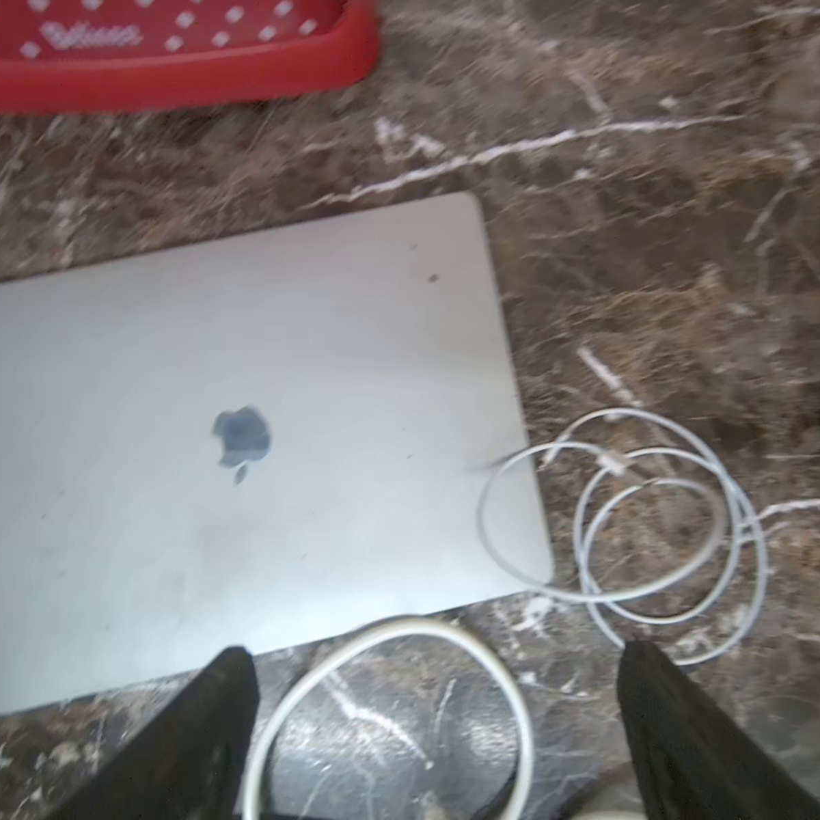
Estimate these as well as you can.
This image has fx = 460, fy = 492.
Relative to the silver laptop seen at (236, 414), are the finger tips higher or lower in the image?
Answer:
Lower.
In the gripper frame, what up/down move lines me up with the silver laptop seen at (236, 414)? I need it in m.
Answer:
0.027 m down.
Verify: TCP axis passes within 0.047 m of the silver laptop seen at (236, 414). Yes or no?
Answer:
No.
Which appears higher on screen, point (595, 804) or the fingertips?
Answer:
The fingertips.
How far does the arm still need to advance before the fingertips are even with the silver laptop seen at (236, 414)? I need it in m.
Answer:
~0.159 m.
